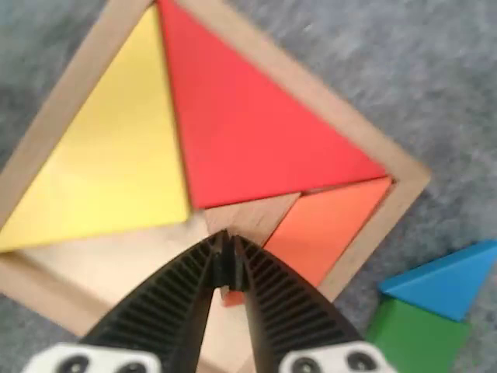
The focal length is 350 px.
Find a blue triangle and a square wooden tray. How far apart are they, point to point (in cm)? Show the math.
Blue triangle: pixel (446, 280), depth: about 13.3 cm
Square wooden tray: pixel (408, 180), depth: about 12.3 cm
Gap across the image: about 4.2 cm
Depth gap = 13.3 - 12.3 = 1.0 cm
Distance = sqrt(gap across the image^2 + depth gap^2) = sqrt(4.2^2 + 1.0^2) = 4.3 cm
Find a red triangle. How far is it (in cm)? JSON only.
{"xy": [248, 132], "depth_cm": 11.5}
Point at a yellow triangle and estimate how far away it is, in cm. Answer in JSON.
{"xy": [116, 155], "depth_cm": 11.5}
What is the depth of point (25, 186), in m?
0.116
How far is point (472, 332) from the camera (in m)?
0.147
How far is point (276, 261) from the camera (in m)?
0.106
